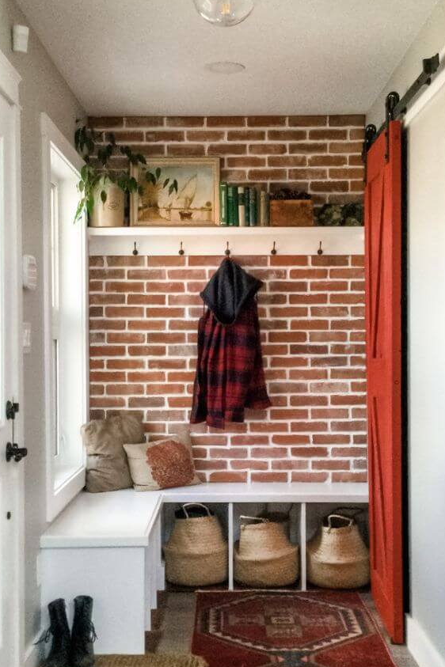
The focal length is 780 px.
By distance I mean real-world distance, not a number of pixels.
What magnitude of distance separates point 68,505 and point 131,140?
2186 millimetres

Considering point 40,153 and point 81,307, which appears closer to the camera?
point 40,153

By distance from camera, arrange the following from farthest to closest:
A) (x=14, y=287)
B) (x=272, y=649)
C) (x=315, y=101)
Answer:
(x=315, y=101), (x=272, y=649), (x=14, y=287)

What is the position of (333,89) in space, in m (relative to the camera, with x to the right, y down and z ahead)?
(0.60, -1.32, 4.22)

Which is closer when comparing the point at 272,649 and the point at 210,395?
the point at 272,649

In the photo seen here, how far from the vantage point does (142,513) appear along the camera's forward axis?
389 centimetres

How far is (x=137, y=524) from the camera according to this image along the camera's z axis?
3.68 metres

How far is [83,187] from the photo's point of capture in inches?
166

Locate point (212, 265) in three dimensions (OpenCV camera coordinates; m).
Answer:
(-0.06, -0.41, 4.72)

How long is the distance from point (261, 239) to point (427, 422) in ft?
6.03

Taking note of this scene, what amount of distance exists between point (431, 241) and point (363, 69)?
1178mm

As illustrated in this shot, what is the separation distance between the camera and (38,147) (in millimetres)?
3416

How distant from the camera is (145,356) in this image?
187 inches

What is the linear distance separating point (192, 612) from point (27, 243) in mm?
2148

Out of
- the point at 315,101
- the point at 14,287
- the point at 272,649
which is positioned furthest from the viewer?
the point at 315,101

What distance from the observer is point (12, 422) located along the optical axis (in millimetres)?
2996

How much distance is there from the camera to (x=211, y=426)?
15.2ft

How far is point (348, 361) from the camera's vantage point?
4729 mm

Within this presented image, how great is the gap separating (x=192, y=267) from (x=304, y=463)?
4.47 feet

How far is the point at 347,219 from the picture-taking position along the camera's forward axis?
460cm

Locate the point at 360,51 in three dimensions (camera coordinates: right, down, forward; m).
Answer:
(0.65, -1.32, 3.66)

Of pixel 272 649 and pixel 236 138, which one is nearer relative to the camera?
pixel 272 649

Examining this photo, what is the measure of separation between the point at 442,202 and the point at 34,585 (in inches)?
91.6
